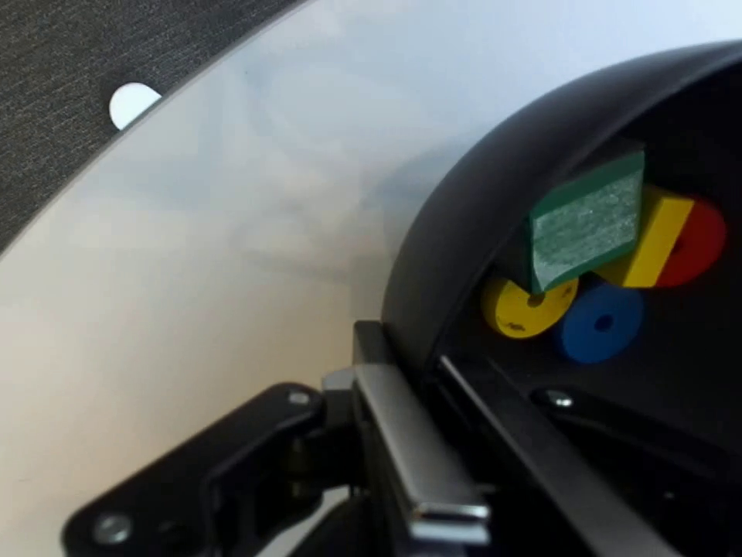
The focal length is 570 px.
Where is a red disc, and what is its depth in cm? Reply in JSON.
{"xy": [700, 244], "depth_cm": 18.0}
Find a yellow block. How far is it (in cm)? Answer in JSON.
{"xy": [649, 241], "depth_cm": 16.7}
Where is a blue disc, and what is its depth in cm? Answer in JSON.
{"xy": [598, 334], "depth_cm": 19.8}
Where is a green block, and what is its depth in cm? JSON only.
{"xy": [590, 220], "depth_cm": 15.4}
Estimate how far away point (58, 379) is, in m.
0.23
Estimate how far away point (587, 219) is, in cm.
15.4
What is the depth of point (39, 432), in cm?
23.8
